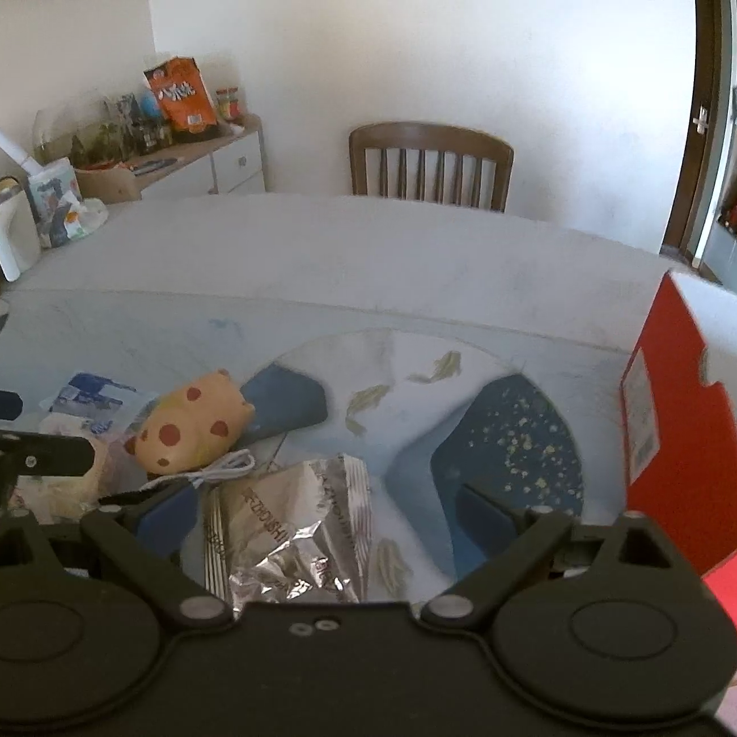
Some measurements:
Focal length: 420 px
Suppose I mirror this picture across its horizontal axis. Would the yellow spotted plush toy then appear on the right or left?

left

In a 1x2 grid whose cells are indexed by increasing x, which cell contains the yellow spotted plush toy, column 0 or column 1?

column 0

